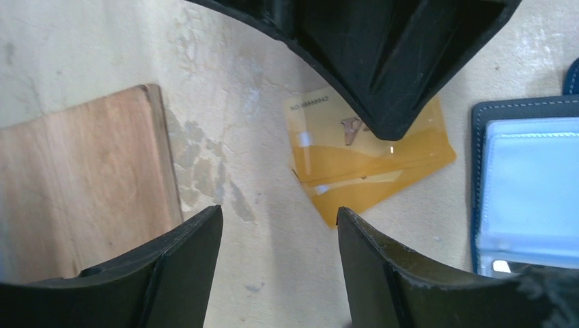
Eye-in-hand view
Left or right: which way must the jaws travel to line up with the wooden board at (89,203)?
Left, that's it.
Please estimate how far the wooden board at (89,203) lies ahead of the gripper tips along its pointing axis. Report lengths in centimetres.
Roughly 6.8 cm ahead of the tips.
